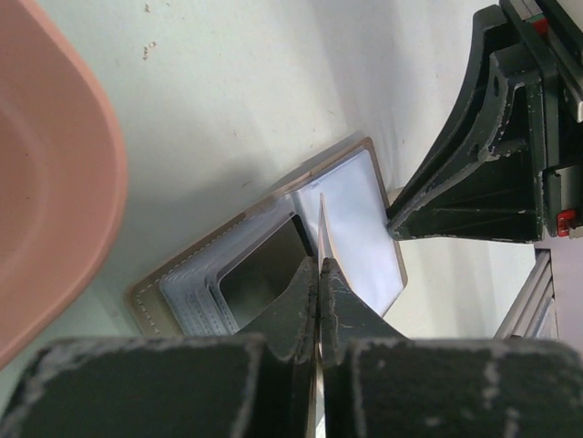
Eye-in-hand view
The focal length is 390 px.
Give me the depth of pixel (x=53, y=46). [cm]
8.5 cm.
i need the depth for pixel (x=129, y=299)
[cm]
Maybe 13.5 cm.
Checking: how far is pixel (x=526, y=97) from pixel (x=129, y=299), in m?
0.155 m
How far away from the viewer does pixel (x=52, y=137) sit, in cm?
Close to 10.9 cm.
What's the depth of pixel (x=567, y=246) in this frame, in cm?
Somewhere near 54.8 cm.
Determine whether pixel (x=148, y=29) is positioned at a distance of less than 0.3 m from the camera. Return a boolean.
true
